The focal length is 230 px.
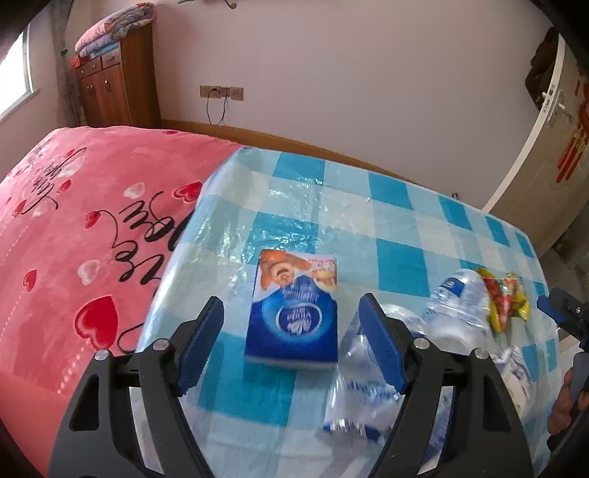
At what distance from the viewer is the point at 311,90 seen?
3.468 feet

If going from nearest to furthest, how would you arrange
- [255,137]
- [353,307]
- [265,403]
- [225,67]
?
[265,403] < [353,307] < [225,67] < [255,137]

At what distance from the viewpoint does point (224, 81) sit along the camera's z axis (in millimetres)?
1140

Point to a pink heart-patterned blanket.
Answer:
(74, 239)

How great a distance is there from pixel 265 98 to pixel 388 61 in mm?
751

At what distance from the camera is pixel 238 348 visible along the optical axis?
0.430 feet

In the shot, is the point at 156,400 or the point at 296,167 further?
the point at 296,167

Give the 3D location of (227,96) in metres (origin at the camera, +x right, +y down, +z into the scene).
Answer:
(-0.416, -0.940, 1.221)

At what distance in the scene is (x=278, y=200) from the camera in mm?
216

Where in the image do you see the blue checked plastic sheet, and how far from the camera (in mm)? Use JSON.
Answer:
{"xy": [405, 220], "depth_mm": 228}

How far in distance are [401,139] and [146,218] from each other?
4.198 ft

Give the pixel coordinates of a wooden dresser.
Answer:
(107, 88)

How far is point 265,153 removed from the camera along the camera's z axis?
0.263m

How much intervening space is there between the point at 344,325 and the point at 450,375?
0.318ft

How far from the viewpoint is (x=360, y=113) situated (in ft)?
3.500

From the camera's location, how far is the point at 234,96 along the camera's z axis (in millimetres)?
1216

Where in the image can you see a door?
[544,146]

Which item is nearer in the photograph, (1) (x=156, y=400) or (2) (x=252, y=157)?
(1) (x=156, y=400)

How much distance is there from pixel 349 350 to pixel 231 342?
76 millimetres

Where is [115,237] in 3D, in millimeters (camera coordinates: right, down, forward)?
(-299, -5, 298)

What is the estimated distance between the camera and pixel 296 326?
12.1 centimetres
